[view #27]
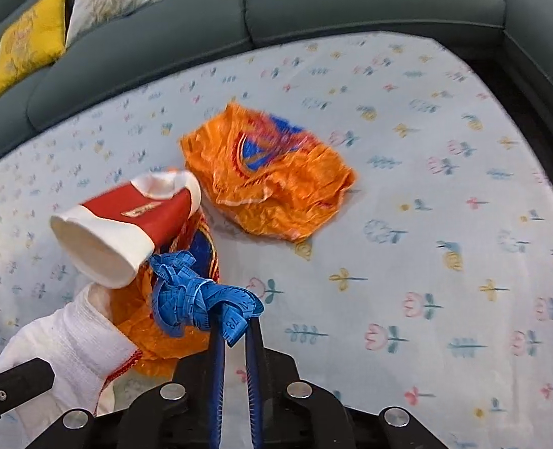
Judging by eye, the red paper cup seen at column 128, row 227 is 15.3 centimetres from the camera.
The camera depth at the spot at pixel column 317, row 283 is 18.6 centimetres.
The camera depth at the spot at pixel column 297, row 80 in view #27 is 29.4 centimetres.
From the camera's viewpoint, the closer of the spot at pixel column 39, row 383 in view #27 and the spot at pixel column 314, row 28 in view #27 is the spot at pixel column 39, row 383 in view #27.
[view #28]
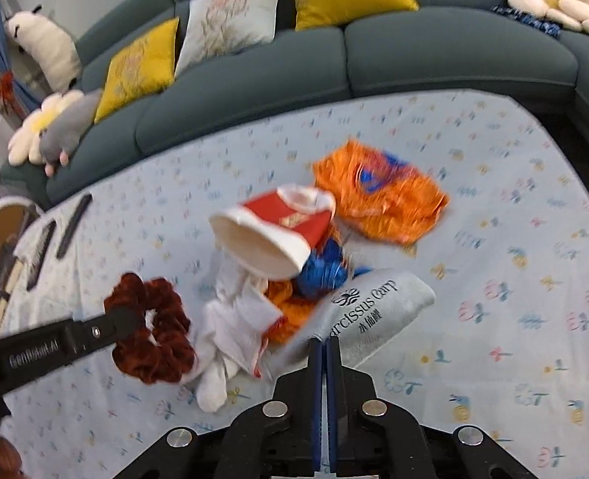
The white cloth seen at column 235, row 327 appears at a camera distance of 21.8 centimetres.
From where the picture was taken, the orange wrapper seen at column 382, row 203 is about 25.4 centimetres away.
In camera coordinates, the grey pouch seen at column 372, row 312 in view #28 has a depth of 13.3 centimetres.
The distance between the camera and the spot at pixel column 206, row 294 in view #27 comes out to 12.9 centimetres.
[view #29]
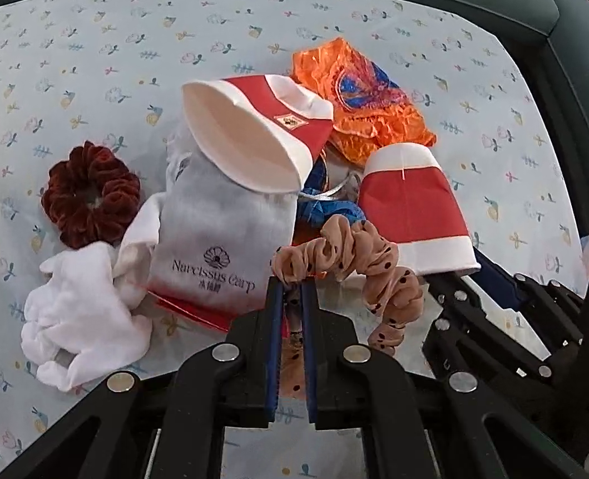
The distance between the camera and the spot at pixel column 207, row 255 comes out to 18.3 centimetres.
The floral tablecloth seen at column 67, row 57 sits 26.2 centimetres from the camera.
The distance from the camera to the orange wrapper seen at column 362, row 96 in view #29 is 27.1 centimetres.
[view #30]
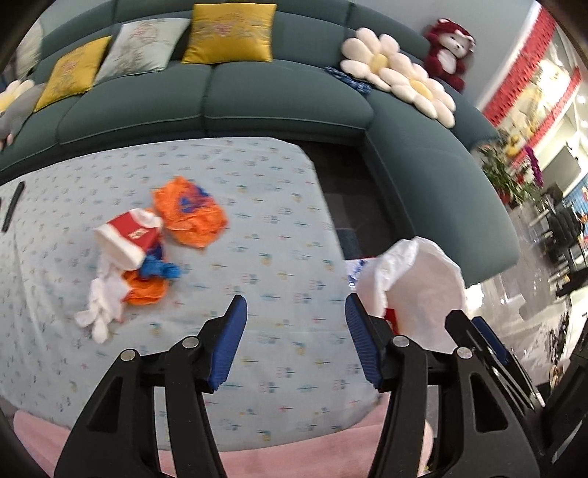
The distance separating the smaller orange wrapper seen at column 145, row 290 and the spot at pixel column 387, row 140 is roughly 89.1 centimetres.
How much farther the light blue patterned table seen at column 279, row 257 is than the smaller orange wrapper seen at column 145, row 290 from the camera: 8.8 centimetres.
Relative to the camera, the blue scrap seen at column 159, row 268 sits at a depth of 25.9 centimetres.
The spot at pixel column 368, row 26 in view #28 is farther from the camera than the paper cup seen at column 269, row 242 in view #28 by 56.0 centimetres.
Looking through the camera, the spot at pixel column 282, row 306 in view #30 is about 30.1 centimetres away.
